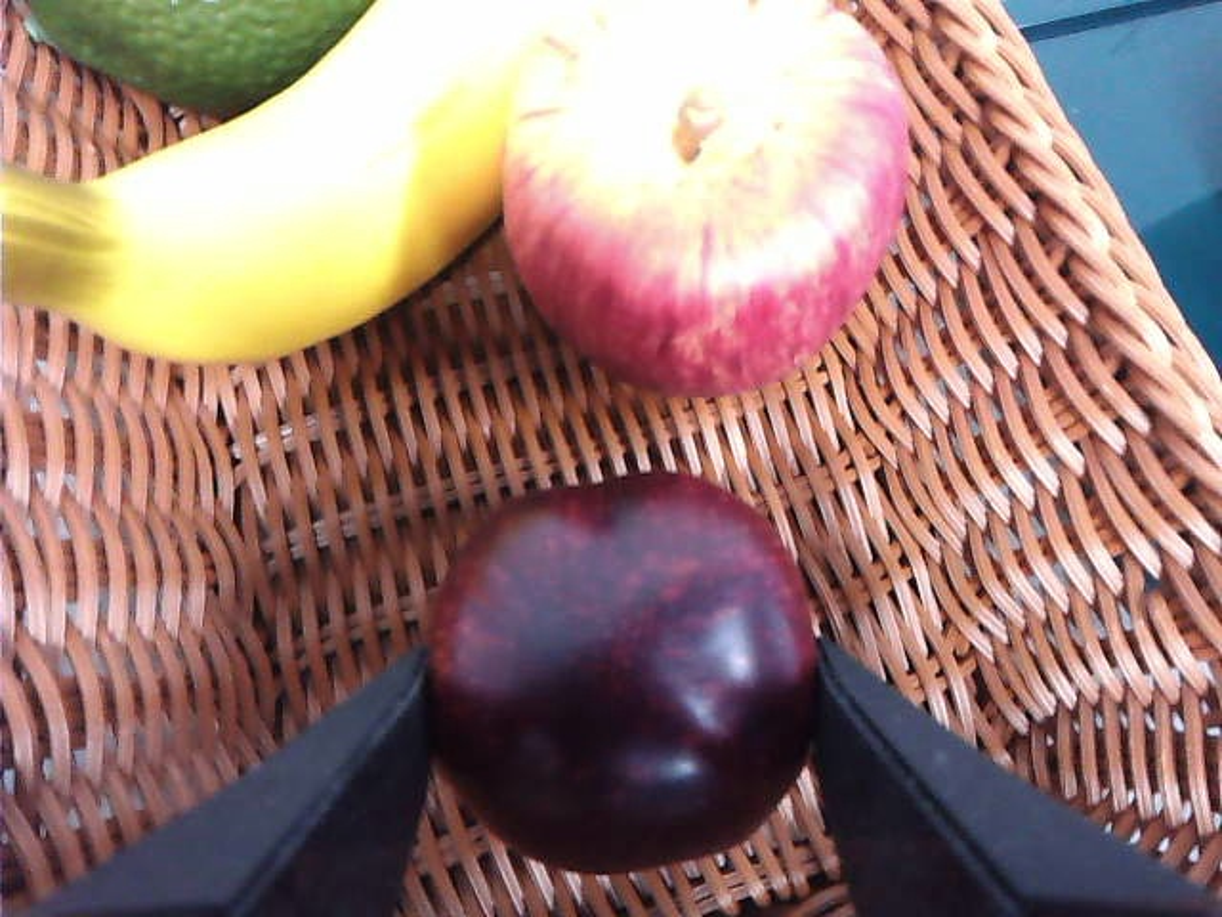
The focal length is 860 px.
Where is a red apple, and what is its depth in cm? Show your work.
Position in the image: (707, 182)
Edge pixels: (505, 197), (904, 197)
Size in pixels = 904 − 505 = 399 px
True size ≈ 6.3 cm
Depth = focal length × true size / size in pixels = 860 × 6.3 / 399 = 13.6 cm
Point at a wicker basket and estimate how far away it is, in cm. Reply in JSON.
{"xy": [993, 480], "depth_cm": 16.2}
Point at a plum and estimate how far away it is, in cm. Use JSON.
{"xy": [621, 669], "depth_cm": 10.2}
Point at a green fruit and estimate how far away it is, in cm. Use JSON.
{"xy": [193, 39], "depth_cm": 16.7}
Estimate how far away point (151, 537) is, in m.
0.152
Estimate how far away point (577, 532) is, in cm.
11.2
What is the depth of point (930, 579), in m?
0.176
